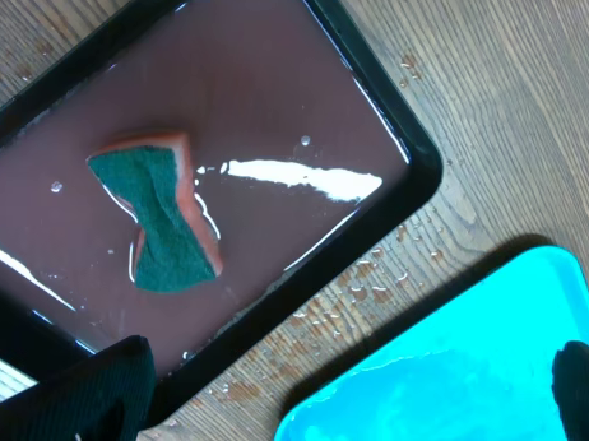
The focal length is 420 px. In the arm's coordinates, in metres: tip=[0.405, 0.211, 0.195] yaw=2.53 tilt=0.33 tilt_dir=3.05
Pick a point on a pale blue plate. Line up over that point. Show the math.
Pale blue plate: at (453, 384)
Going straight down, the gripper lands at: (268, 180)
Offset right in the image ~ 0.158 m
Offset up in the image ~ -0.199 m
Image right, in the arm's axes = (cos(yaw), sin(yaw)) = (cos(2.53), sin(2.53)) = (-0.819, 0.574)
Image up, in the arm's axes = (-sin(yaw), cos(yaw)) = (-0.574, -0.819)
Move = offset right * image right + offset up * image up = 0.158 * (-0.819, 0.574) + (-0.199) * (-0.574, -0.819) = (-0.015, 0.254) m
New position = tip + move = (0.405, 0.211) + (-0.015, 0.254) = (0.390, 0.465) m
Distance to move = sqrt((-0.015)**2 + 0.254**2) = 0.254 m
Lined up before moving (within 0.02 m)? 0.254 >= 0.02, so no
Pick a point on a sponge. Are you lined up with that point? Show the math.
Sponge: at (142, 167)
Going straight down, the gripper lands at: (268, 180)
Offset right in the image ~ -0.069 m
Offset up in the image ~ 0.017 m
Image right, in the arm's axes = (cos(yaw), sin(yaw)) = (cos(2.53), sin(2.53)) = (-0.819, 0.574)
Image up, in the arm's axes = (-sin(yaw), cos(yaw)) = (-0.574, -0.819)
Move = offset right * image right + offset up * image up = -0.069 * (-0.819, 0.574) + 0.017 * (-0.574, -0.819) = (0.047, -0.054) m
New position = tip + move = (0.405, 0.211) + (0.047, -0.054) = (0.452, 0.157) m
Distance to move = sqrt(0.047**2 + (-0.054)**2) = 0.072 m
Lined up (within 0.02 m)? 0.072 >= 0.02, so no
